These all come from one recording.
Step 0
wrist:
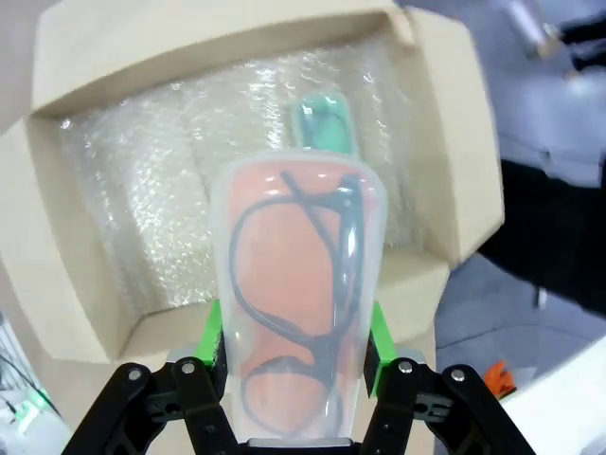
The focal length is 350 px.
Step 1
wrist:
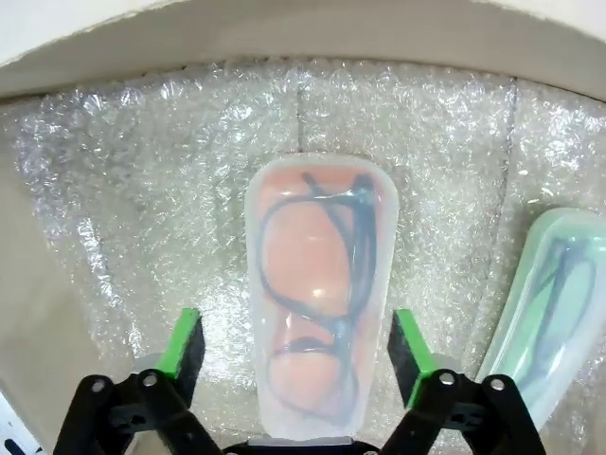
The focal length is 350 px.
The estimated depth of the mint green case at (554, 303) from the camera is 0.14 metres.
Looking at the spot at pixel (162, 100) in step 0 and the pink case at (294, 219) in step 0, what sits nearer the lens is the pink case at (294, 219) in step 0.
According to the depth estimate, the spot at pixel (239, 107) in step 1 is 0.14 metres from the camera.
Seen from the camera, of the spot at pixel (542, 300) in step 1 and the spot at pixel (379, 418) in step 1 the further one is the spot at pixel (379, 418) in step 1.
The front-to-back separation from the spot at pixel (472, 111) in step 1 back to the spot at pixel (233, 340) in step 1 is 0.07 metres.
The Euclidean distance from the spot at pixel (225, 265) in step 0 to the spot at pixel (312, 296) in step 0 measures 0.03 metres.
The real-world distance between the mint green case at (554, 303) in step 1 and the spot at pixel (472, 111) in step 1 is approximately 0.10 metres.
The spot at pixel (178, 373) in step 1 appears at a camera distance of 0.10 metres.
